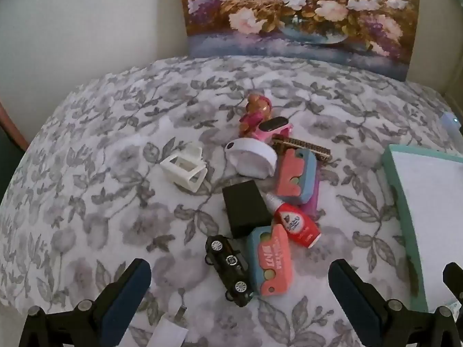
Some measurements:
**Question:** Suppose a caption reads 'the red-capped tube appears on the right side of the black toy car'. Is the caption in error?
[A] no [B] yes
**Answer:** A

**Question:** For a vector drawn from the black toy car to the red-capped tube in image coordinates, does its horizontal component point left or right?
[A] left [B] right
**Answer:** B

